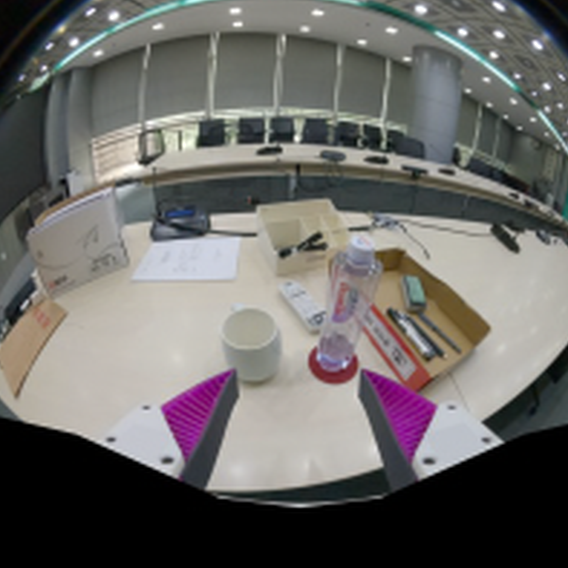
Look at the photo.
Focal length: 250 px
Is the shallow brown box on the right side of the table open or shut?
Open
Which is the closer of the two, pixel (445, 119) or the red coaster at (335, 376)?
The red coaster at (335, 376)
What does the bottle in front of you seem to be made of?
Clear plastic
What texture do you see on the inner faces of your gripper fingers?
They have rows of thin ridges.
